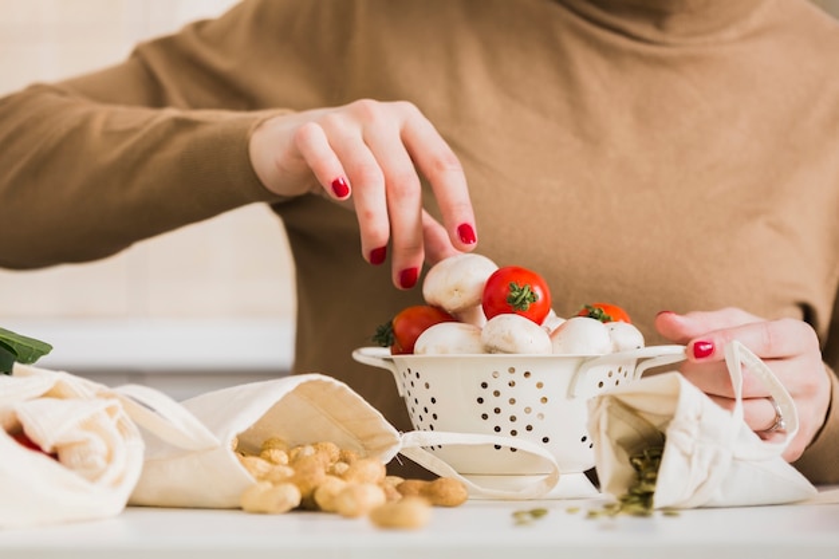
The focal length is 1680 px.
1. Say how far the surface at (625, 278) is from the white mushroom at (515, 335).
545 millimeters
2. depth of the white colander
1069 millimeters
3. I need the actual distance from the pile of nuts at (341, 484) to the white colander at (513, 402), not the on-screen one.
158 millimeters
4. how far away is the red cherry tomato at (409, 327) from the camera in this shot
1156 millimeters
